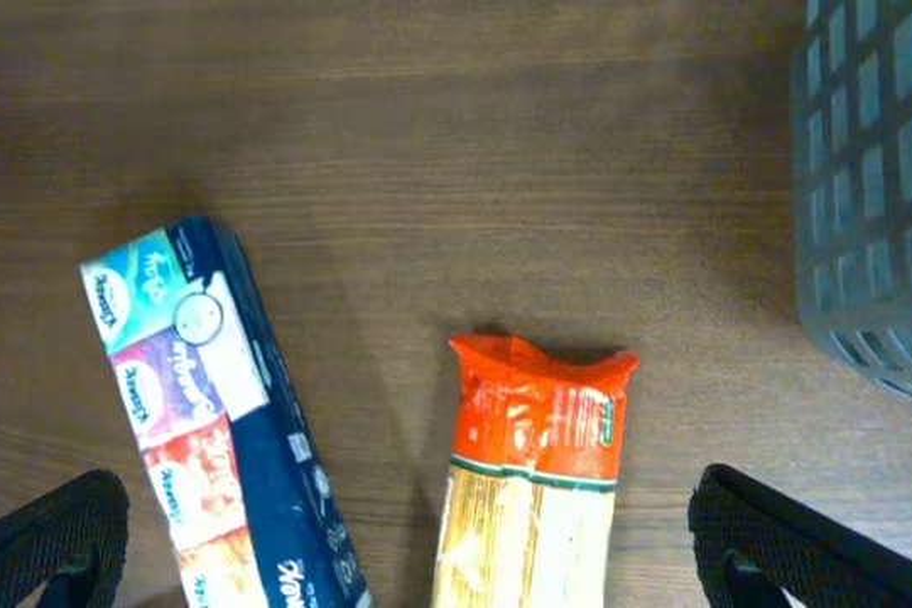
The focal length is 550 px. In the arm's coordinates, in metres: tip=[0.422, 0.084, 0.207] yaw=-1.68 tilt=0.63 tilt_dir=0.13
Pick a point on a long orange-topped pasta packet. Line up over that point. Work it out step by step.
Long orange-topped pasta packet: pixel (537, 438)
Spot straight below the gripper: (486, 427)
Error right in the picture ≈ 0.025 m
Error up in the picture ≈ -0.005 m
Picture right, in the arm's axes = (cos(yaw), sin(yaw)) = (cos(-1.68), sin(-1.68)) = (-0.109, -0.994)
Picture up, in the arm's axes = (-sin(yaw), cos(yaw)) = (0.994, -0.109)
Move = error right * picture right + error up * picture up = 0.025 * (-0.109, -0.994) + (-0.005) * (0.994, -0.109) = (-0.008, -0.024) m
Goal = tip + move = (0.422, 0.084) + (-0.008, -0.024) = (0.414, 0.060) m
Distance to move = sqrt((-0.008)^2 + (-0.024)^2) = 0.025 m
Lined up before the move (within 0.02 m)? 0.025 >= 0.02, so no
